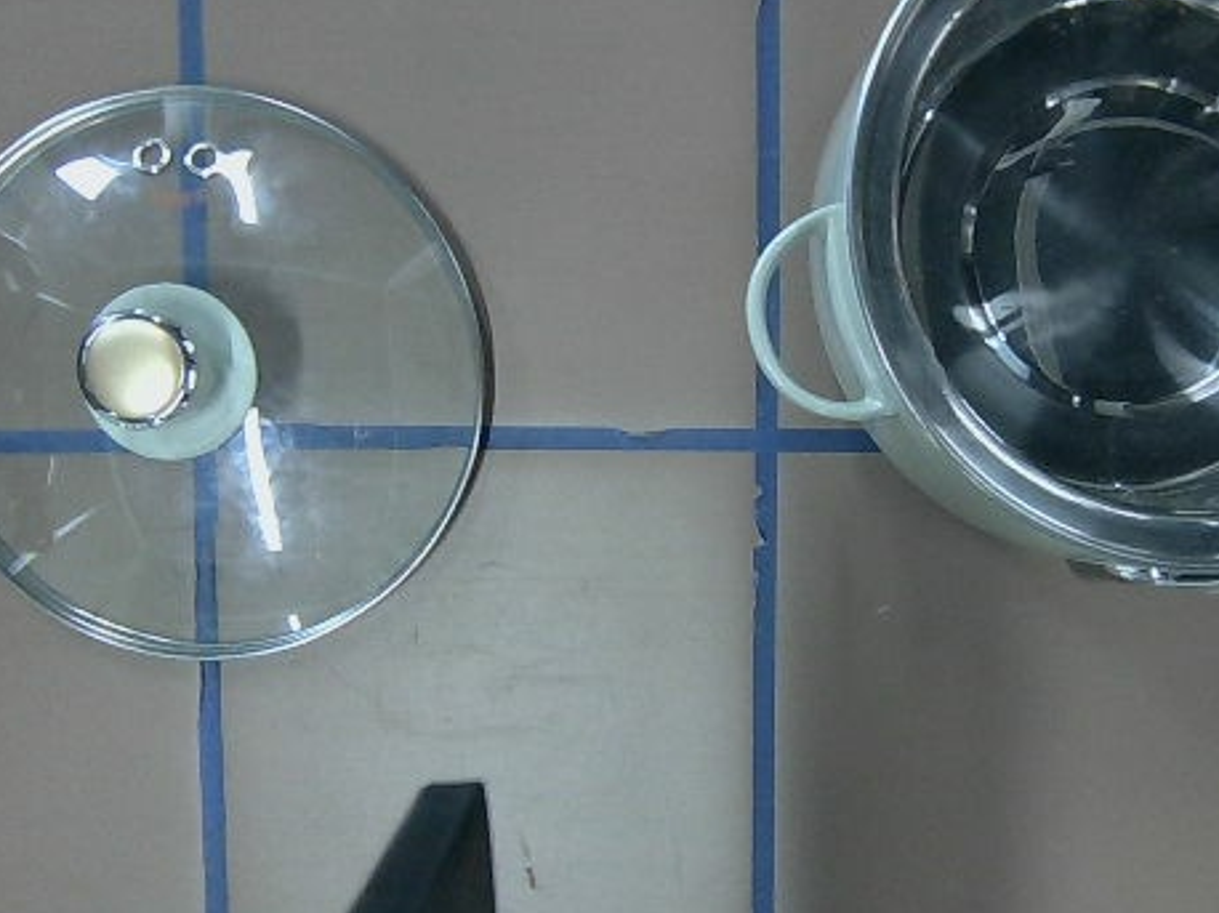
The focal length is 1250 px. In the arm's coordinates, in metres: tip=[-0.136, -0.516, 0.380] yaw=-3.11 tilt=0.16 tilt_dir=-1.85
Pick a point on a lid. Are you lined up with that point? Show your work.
Lid: at (203, 344)
Where the gripper would land: (776, 556)
Gap right in the picture ≈ -0.220 m
Gap up in the picture ≈ 0.088 m
Picture right, in the arm's axes = (cos(yaw), sin(yaw)) = (cos(-3.11), sin(-3.11)) = (-1.000, -0.032)
Picture up, in the arm's axes = (-sin(yaw), cos(yaw)) = (0.032, -1.000)
Move = gap right × picture right + gap up × picture up = -0.220 × (-1.000, -0.032) + 0.088 × (0.032, -1.000) = (0.223, -0.081) m
New position = tip + move = (-0.136, -0.516) + (0.223, -0.081) = (0.087, -0.597) m
Length of the move = √(0.223² + (-0.081)²) = 0.237 m
Lined up (within 0.02 m)? 0.237 ≥ 0.02, so no
